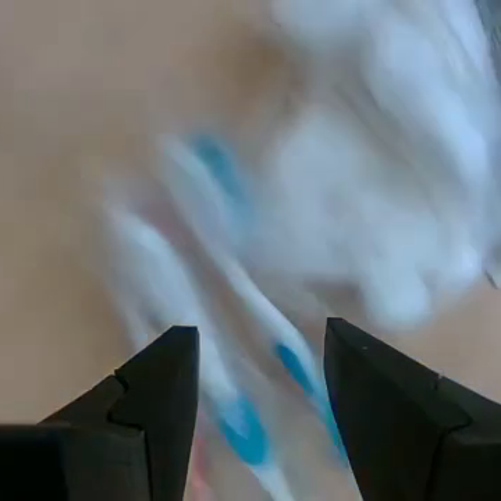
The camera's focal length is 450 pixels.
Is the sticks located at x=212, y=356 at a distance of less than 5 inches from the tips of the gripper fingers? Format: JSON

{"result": true}

